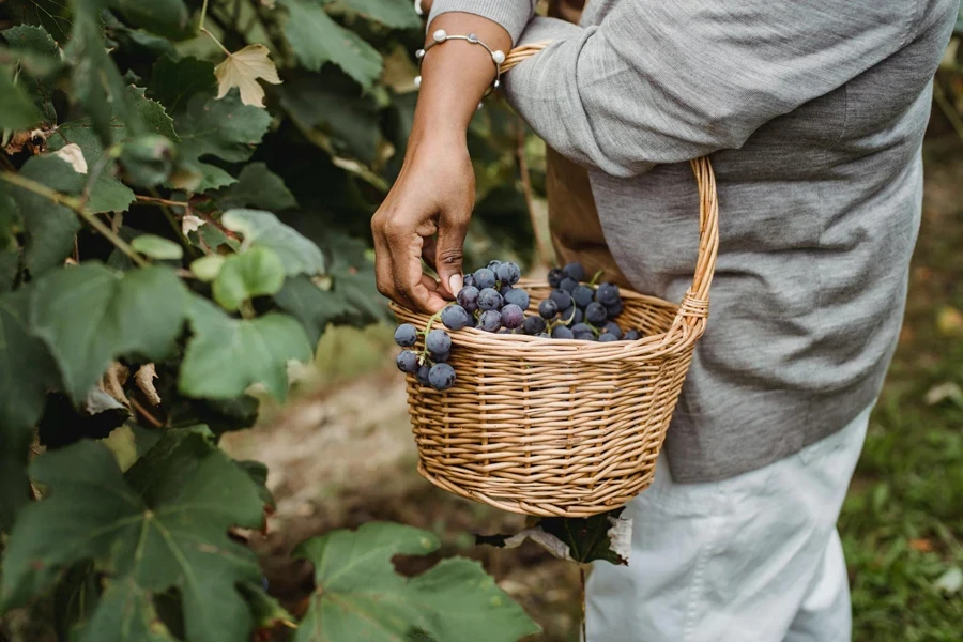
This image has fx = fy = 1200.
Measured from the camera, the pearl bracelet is 1.086m away.
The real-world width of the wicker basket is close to 0.277m.
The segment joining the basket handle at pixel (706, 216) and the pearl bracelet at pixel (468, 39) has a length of 0.270m.
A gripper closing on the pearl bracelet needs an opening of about 0.069m.
